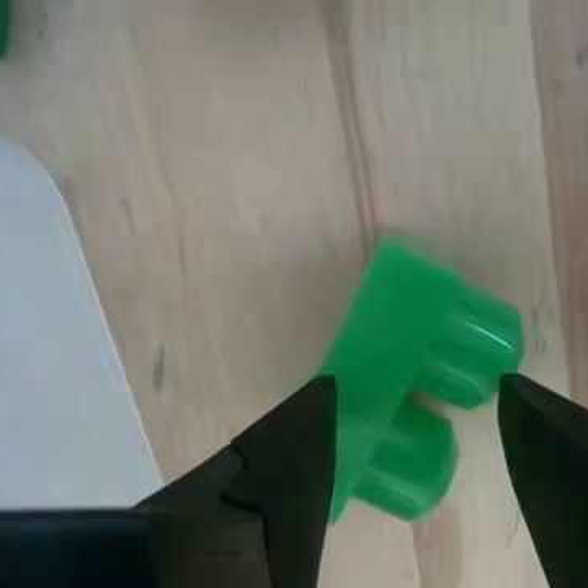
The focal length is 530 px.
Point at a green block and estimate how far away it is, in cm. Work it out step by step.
Location: (432, 335)
Endpoints: (356, 496), (461, 278)
Size in the image = sqrt((461 - 356)^2 + (496 - 278)^2) = 242 px
Actual size: about 5.5 cm
Distance = focal length * actual size / size in the image = 530 * 5.5 / 242 = 12.0 cm
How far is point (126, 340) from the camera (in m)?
0.151
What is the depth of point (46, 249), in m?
0.145
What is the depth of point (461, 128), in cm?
13.0
